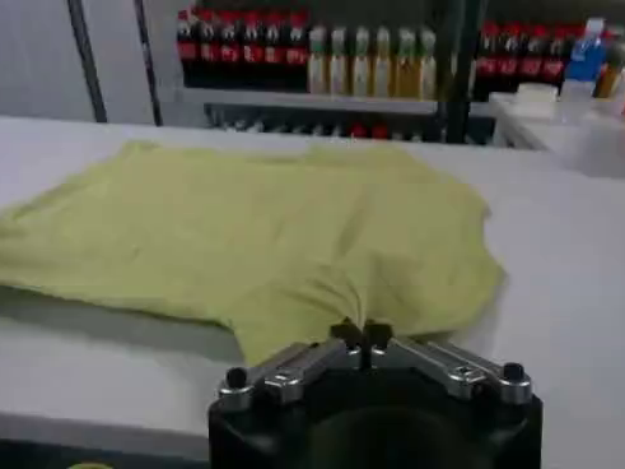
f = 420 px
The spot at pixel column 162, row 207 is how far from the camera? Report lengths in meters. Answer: 0.478
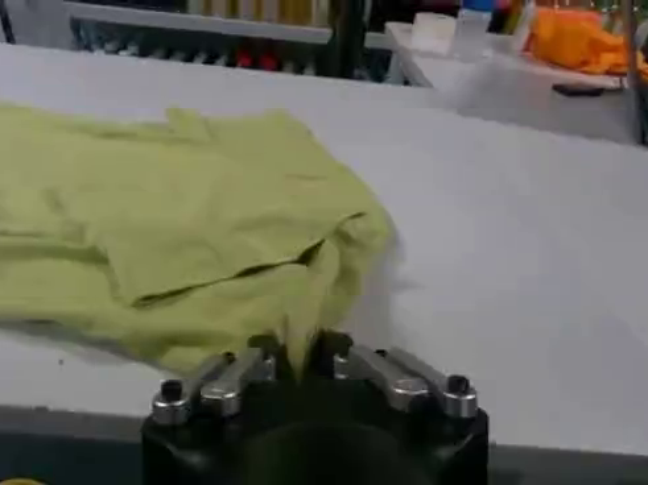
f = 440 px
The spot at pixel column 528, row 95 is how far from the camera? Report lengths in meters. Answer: 0.759
